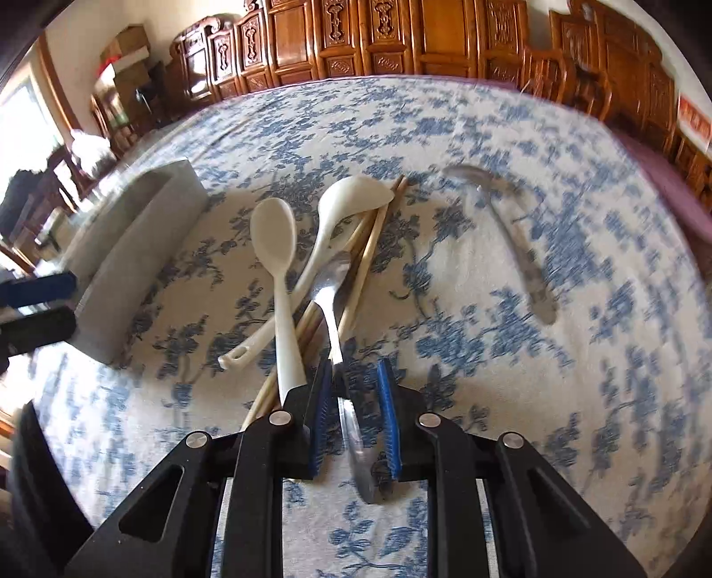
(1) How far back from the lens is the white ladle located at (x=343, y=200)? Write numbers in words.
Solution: seventeen centimetres
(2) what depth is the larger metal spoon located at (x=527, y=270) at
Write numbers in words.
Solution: fifteen centimetres
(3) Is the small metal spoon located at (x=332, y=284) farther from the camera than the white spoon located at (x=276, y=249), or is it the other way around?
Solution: the white spoon
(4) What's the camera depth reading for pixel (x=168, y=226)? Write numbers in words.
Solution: twenty centimetres
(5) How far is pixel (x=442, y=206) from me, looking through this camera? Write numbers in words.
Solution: nineteen centimetres
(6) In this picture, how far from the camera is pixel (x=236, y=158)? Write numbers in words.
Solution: twenty-nine centimetres
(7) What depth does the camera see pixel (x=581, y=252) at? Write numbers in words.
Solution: fifteen centimetres
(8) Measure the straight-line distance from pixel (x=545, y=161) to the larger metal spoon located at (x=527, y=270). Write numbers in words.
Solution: seventeen centimetres
